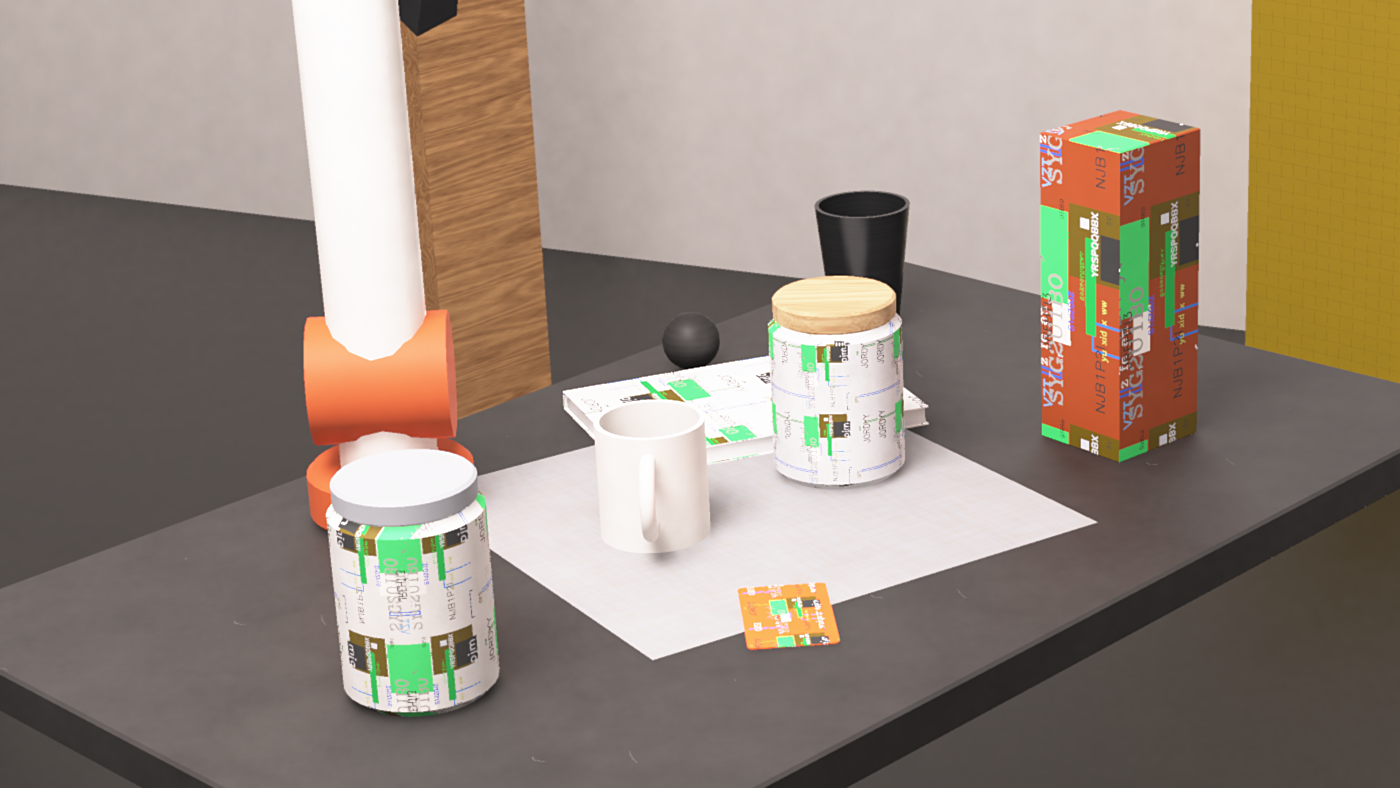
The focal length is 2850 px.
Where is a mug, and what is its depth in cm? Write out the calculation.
Pixel: (652, 476)
Endpoints: (597, 479), (707, 473)
Span in the image = √((707 - 597)² + (479 - 473)²) = 110 px
Physical span ≈ 6.9 cm
Distance from the camera = focal length × physical span / span in the image = 2850 × 6.9 / 110 = 178.8 cm
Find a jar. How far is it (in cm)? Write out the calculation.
Pixel: (836, 382)
Endpoints: (833, 276), (840, 488)
Span in the image = √((840 - 833)² + (488 - 276)²) = 212 px
Physical span ≈ 14.1 cm
Distance from the camera = focal length × physical span / span in the image = 2850 × 14.1 / 212 = 189.6 cm
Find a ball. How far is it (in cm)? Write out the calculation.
Pixel: (691, 340)
Endpoints: (662, 341), (719, 341)
Span in the image = 719 - 662 = 57 px
Physical span ≈ 4.2 cm
Distance from the camera = focal length × physical span / span in the image = 2850 × 4.2 / 57 = 210.0 cm
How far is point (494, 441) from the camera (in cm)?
199.4
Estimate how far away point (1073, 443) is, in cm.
193.1
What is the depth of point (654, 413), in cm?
183.6
